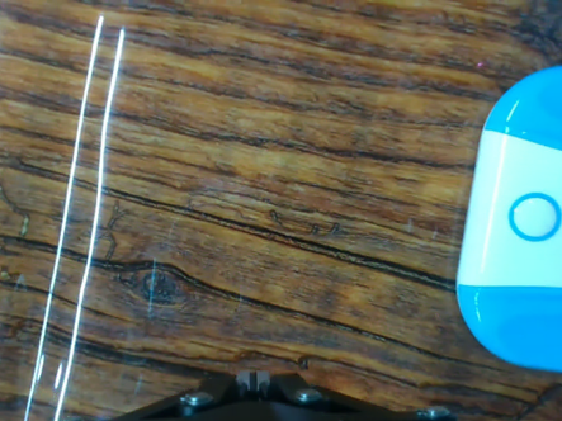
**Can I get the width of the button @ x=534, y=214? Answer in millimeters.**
25 millimeters

